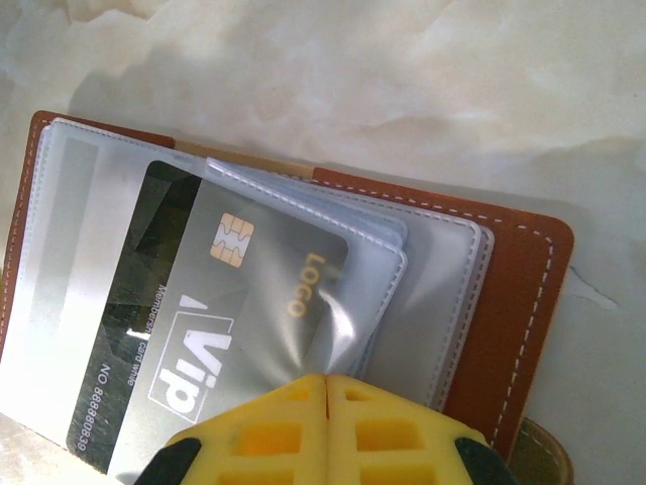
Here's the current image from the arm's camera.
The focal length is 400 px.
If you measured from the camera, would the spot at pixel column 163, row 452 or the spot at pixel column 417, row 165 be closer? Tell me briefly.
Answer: That's the spot at pixel column 163, row 452.
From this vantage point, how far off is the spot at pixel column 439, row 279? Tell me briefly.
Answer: 3 inches or so.
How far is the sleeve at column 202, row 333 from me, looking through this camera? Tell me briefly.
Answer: Around 4 inches.
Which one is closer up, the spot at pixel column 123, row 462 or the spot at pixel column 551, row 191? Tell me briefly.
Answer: The spot at pixel column 551, row 191 is closest.
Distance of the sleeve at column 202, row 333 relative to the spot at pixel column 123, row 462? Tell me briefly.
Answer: 2 inches or so.
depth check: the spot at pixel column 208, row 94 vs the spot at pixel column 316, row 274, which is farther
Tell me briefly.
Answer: the spot at pixel column 208, row 94
